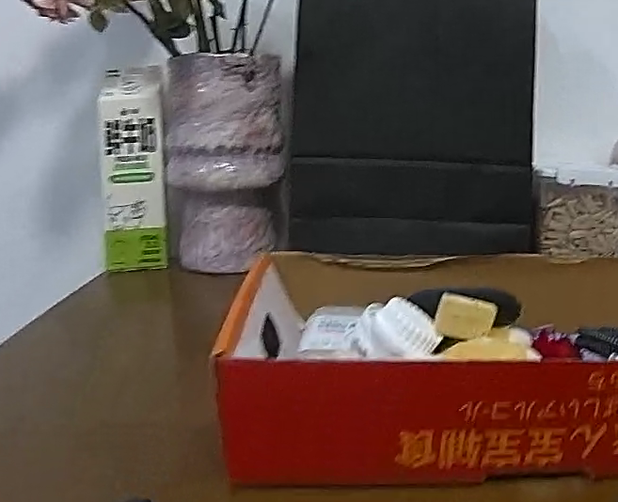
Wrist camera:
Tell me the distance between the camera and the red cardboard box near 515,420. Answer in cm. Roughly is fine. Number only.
33
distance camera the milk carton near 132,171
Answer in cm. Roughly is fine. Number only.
80
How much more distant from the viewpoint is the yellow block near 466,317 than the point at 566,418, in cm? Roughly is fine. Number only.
7
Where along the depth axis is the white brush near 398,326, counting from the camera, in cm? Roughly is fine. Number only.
39
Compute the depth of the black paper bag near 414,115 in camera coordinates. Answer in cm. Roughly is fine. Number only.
73
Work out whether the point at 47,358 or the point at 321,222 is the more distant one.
point at 321,222
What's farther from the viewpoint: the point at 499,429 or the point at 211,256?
point at 211,256
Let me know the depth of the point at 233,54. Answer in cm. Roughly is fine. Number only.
74
